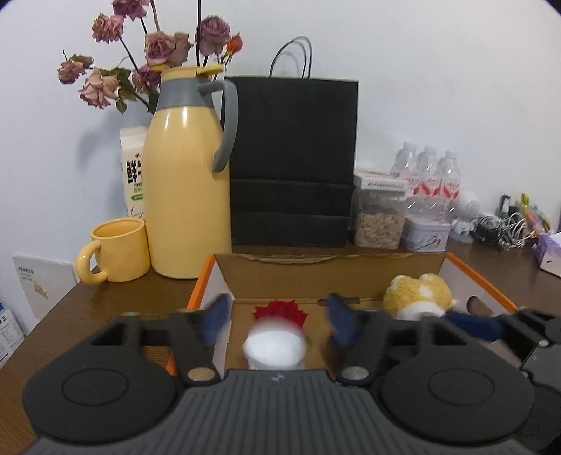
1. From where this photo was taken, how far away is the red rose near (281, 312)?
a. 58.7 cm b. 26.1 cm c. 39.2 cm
b. 26.1 cm
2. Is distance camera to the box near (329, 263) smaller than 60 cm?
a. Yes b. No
a. Yes
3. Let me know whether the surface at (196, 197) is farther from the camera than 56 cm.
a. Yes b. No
b. No
